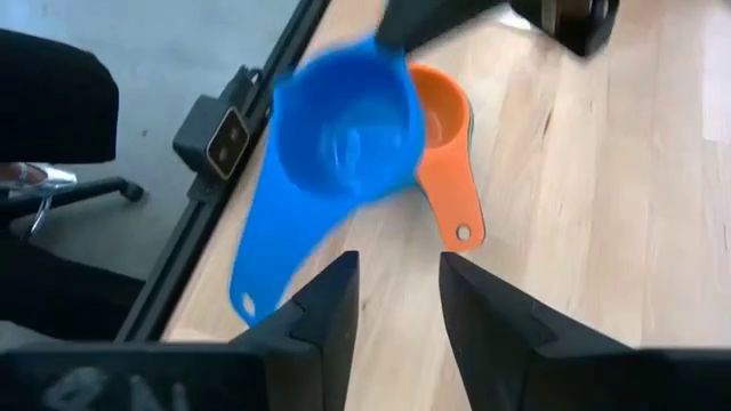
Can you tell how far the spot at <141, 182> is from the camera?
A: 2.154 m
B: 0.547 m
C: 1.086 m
C
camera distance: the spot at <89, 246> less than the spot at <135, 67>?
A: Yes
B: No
A
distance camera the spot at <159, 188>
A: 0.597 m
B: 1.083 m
B
